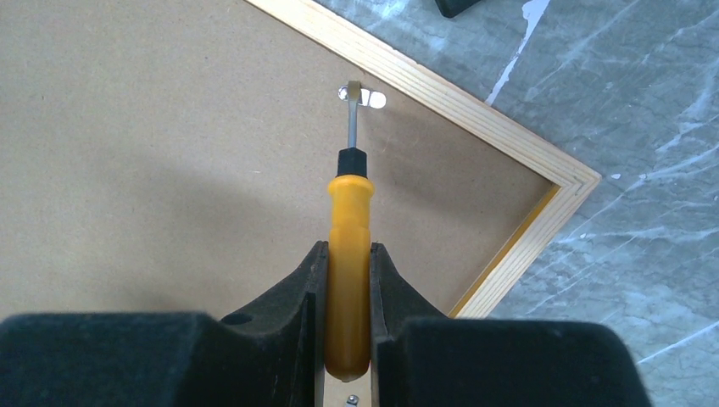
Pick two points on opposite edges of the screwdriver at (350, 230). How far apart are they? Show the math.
True size ≈ 1.4 cm
Edges: (329, 230), (368, 231)
Size in the image = √((368 - 329)² + (231 - 230)²) = 39 px
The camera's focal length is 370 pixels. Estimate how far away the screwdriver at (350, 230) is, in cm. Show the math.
Distance from the camera = focal length × true size / size in the image = 370 × 1.4 / 39 = 13.3 cm
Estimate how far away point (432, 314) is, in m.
0.08
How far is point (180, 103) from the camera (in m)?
0.19
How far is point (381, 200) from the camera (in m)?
0.20
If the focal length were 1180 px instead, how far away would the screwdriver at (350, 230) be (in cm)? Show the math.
Distance from the camera = focal length × true size / size in the image = 1180 × 1.4 / 39 = 42.4 cm
